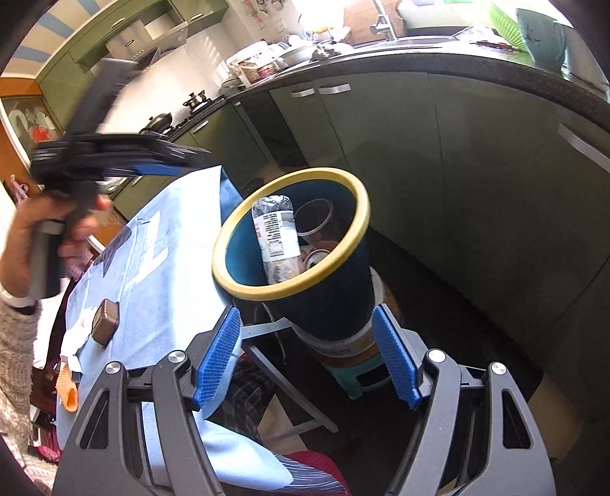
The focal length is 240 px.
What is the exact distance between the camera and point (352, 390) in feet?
2.043

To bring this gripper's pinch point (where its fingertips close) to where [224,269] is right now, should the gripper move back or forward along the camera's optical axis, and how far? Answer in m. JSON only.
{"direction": "forward", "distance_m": 0.174}

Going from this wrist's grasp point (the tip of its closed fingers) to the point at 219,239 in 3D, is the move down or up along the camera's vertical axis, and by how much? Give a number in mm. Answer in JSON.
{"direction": "up", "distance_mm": 57}

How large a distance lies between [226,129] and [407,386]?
197.2 centimetres

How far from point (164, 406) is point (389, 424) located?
0.793m

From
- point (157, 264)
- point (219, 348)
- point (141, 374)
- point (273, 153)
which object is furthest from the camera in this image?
point (273, 153)

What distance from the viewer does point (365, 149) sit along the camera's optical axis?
63.1 centimetres

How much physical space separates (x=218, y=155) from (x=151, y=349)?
1.832 metres

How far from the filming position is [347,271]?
277 mm

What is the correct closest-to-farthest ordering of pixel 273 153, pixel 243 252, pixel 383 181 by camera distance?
1. pixel 243 252
2. pixel 383 181
3. pixel 273 153

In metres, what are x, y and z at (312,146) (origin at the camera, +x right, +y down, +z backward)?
(0.045, -0.458, -0.945)

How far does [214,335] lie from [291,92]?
0.881m

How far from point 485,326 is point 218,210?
2.872 feet

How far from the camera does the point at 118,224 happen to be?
1.449 metres

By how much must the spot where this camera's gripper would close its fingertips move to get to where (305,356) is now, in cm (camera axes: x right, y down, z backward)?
(1.3, 36.9, -71.8)

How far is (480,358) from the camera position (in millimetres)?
538

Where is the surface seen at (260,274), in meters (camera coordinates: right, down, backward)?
(-0.073, 0.040, -0.406)

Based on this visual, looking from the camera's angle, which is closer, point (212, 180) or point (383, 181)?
point (212, 180)

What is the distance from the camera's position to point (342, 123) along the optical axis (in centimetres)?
62.8

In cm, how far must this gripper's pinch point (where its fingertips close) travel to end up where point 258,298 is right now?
13.0

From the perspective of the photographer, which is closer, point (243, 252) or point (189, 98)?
point (243, 252)

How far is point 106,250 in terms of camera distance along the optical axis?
0.492 m

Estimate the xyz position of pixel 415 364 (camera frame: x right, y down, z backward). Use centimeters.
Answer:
(4.0, 4.0, -7.0)

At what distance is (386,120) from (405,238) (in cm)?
45.8

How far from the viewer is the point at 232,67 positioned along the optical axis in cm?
92.7

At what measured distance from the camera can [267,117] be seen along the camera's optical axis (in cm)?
113.5

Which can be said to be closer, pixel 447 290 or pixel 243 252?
pixel 243 252
